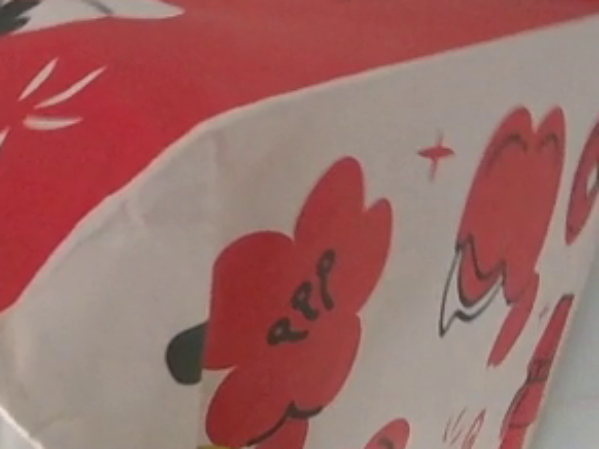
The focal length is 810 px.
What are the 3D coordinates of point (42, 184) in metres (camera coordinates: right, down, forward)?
(-0.025, -0.004, 0.075)

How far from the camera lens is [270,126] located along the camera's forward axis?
0.297 feet

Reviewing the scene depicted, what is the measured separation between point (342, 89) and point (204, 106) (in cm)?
2.1

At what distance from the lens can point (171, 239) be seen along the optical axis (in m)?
0.076

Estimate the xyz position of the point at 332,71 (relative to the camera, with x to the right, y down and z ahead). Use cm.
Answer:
(0.4, -2.0, 10.6)

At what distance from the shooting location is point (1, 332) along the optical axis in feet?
0.195

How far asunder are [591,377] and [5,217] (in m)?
0.291

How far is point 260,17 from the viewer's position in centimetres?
13.3

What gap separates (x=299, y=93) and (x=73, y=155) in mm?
28

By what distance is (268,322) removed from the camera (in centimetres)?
10.3

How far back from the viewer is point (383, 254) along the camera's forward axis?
125 millimetres

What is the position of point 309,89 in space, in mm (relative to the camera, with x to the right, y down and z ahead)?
(1, -16, 96)

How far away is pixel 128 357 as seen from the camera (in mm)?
69

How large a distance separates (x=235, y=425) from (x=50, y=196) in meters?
0.044

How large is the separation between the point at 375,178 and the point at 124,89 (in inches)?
1.52

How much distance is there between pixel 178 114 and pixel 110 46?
28 millimetres

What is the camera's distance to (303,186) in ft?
0.330

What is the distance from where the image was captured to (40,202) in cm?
7.3
